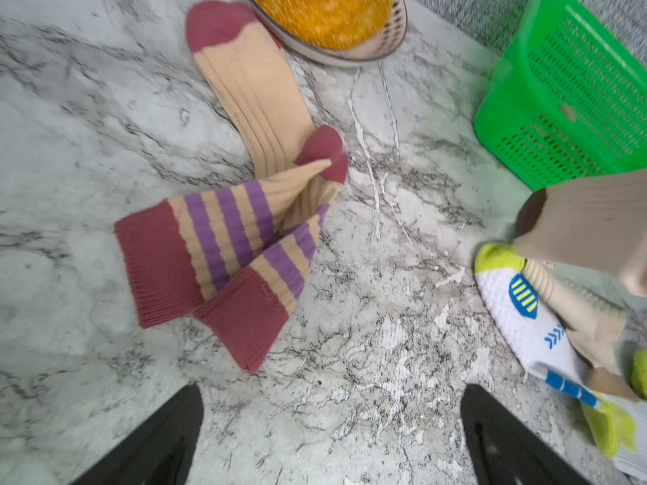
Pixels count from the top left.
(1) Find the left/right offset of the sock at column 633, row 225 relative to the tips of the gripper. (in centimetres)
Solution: Right: 22.6 cm.
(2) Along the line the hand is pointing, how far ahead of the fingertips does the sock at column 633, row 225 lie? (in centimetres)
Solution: 12.6 cm.
